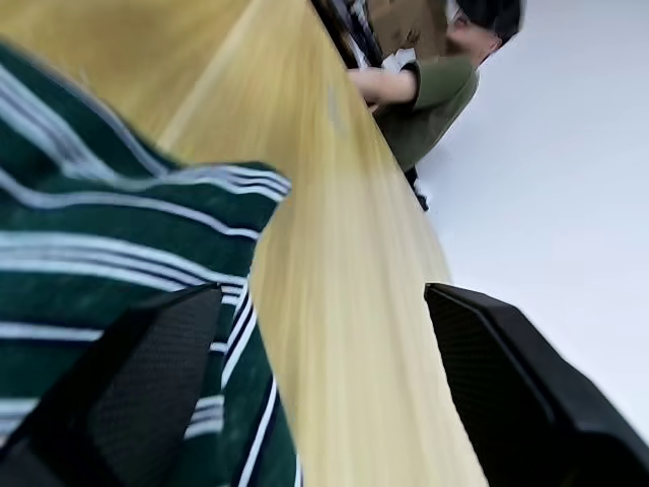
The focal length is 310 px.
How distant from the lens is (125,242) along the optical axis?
11.8cm

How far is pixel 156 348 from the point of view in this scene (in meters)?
0.067

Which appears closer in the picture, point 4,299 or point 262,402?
point 4,299

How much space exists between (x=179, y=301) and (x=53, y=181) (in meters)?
0.075

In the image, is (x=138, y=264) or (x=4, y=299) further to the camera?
(x=138, y=264)

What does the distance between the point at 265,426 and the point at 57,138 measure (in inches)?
5.57

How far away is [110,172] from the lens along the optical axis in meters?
0.124

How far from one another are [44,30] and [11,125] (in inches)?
2.42

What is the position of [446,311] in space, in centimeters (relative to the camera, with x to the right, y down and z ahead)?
(3.4, 1.4, 8.8)

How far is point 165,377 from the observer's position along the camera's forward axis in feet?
0.232

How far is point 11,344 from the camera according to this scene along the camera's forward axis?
0.269 feet

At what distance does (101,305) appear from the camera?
0.105 m

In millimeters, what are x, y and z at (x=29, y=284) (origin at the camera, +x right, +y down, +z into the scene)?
(-87, 7, 90)

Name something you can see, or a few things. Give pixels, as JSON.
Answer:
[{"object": "cloth", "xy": [101, 232]}]

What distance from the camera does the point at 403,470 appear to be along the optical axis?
24.4 centimetres

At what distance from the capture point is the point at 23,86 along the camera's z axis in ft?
0.344

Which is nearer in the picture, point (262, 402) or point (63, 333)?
point (63, 333)

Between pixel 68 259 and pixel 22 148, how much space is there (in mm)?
39
